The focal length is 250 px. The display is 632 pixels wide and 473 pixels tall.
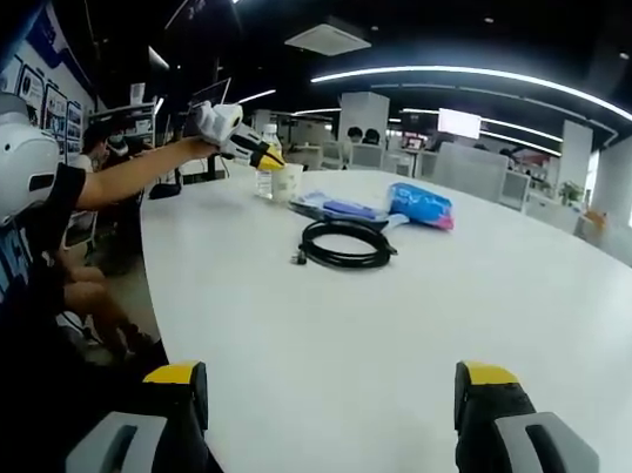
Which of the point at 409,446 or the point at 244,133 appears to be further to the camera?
the point at 244,133

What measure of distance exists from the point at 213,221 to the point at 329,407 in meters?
0.380

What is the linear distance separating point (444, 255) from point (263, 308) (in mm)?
274

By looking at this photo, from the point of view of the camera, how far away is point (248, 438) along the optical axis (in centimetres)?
10.1

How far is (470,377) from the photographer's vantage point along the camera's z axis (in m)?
0.075

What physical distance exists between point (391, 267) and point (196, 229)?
310 mm

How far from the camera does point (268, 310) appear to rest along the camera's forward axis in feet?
0.699

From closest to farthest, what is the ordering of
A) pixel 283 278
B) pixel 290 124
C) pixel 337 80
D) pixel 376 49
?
pixel 283 278, pixel 376 49, pixel 337 80, pixel 290 124

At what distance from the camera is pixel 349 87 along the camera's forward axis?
4.655 meters

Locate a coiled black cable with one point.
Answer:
(345, 245)

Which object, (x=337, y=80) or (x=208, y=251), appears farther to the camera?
(x=337, y=80)

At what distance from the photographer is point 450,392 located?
0.130m

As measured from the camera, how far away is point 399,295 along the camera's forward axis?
24.3 centimetres

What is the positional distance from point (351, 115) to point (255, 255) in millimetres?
5100

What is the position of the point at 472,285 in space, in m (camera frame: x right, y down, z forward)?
(0.195, 0.058, 0.262)

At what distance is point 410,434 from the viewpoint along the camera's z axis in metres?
0.104

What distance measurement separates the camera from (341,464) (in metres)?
0.089

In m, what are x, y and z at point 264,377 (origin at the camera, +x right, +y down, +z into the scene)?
(-0.035, 0.094, 0.145)
